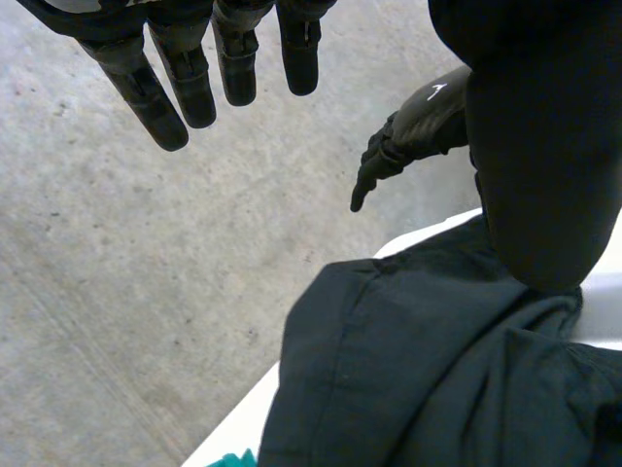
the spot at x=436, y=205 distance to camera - 112.6 centimeters
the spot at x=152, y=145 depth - 68.7 centimeters
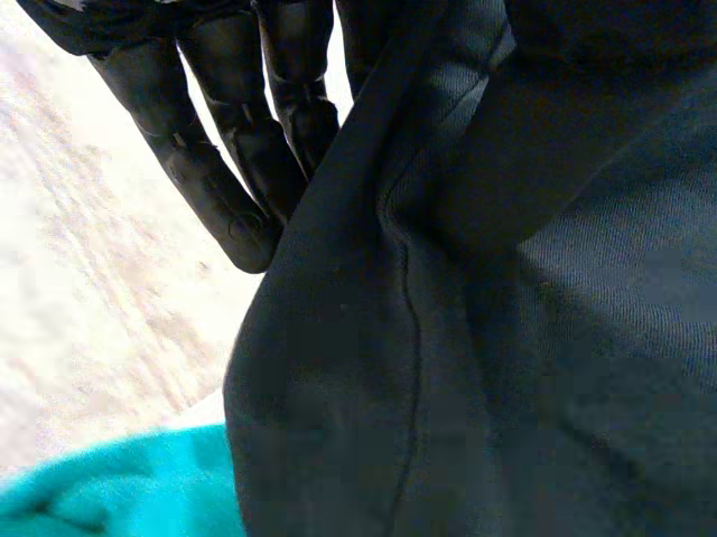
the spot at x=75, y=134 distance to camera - 46.9 centimeters
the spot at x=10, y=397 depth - 43.7 centimeters
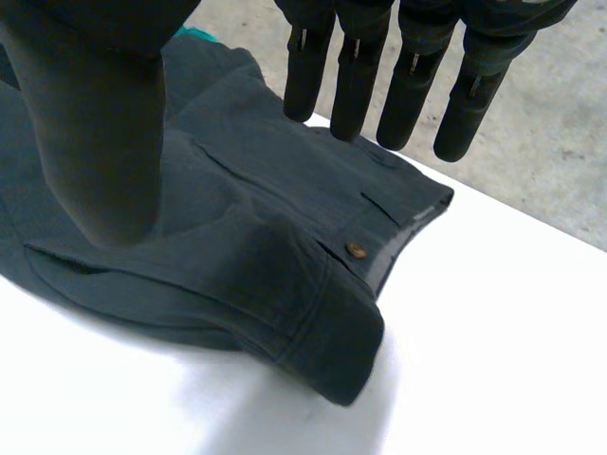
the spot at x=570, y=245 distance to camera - 56.6 centimeters
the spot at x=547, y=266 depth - 51.4 centimeters
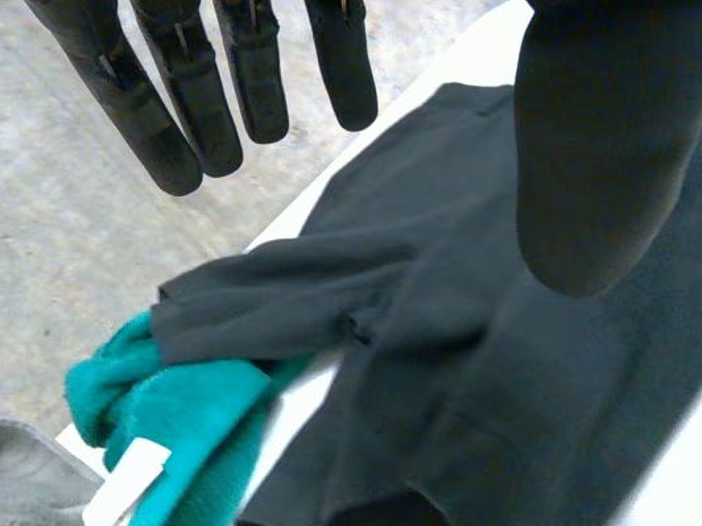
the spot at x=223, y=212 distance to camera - 70.5 centimeters
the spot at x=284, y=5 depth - 71.8 centimeters
